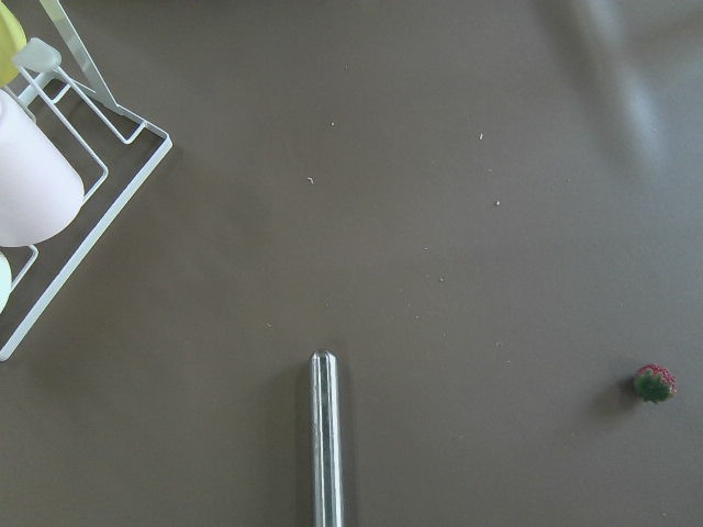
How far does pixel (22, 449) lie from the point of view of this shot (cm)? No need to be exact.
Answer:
38 centimeters
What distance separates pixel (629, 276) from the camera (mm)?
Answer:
481 millimeters
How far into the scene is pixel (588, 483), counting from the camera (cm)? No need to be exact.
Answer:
42 centimeters
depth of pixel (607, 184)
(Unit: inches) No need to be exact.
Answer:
20 inches
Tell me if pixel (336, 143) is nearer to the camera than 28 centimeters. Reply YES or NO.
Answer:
NO
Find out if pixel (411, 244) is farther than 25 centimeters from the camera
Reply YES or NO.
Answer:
YES
